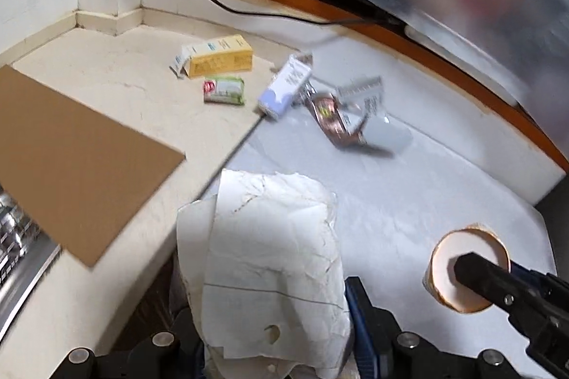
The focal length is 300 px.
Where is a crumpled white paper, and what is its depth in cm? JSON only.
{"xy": [266, 266], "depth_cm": 8.9}
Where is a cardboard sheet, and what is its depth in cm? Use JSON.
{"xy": [58, 155], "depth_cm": 27.8}
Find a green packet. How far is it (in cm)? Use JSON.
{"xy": [226, 91], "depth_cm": 40.5}
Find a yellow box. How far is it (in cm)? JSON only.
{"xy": [218, 57], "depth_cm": 43.6}
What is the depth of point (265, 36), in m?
0.490
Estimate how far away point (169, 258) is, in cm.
29.2
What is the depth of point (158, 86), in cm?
40.2
